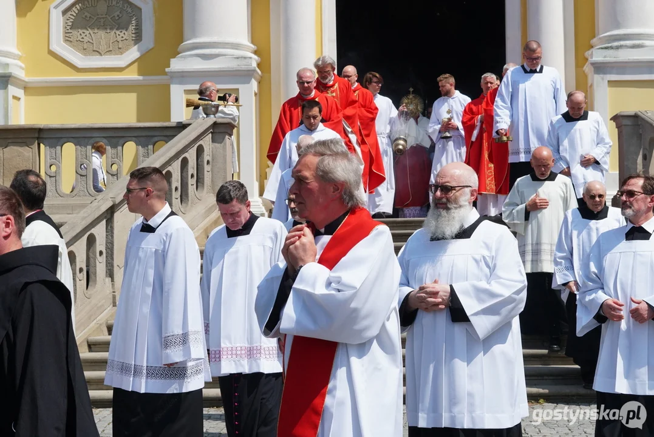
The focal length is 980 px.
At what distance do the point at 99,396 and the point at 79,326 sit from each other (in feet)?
3.04

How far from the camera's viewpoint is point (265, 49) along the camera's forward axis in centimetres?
1380

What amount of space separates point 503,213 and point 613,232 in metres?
2.89

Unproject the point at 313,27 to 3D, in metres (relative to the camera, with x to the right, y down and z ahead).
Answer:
(-0.20, -2.68, 13.68)

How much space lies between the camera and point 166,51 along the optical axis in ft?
45.6

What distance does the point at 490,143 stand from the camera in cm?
1156

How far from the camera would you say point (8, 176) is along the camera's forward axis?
1060 centimetres

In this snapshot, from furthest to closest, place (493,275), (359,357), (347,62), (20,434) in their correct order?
1. (347,62)
2. (493,275)
3. (359,357)
4. (20,434)

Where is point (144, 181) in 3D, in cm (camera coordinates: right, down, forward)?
(-115, -23, 612)

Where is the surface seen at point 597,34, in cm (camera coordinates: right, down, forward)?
(373, -254, 1348)

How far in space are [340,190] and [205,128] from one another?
21.9 feet

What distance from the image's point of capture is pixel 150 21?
1393 cm

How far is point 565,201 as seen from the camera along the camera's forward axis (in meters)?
9.31

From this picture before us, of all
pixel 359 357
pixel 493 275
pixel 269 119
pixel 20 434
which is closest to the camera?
pixel 20 434

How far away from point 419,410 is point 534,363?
3433 mm

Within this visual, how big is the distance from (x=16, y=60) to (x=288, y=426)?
1120 cm

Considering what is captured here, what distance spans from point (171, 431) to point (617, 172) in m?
8.68

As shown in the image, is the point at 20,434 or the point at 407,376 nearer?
the point at 20,434

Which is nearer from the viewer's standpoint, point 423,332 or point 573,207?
point 423,332

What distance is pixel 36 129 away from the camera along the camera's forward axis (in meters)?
10.6

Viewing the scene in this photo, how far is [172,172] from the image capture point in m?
9.98

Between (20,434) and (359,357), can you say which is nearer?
(20,434)

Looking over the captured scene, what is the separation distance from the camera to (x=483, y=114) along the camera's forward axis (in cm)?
1159
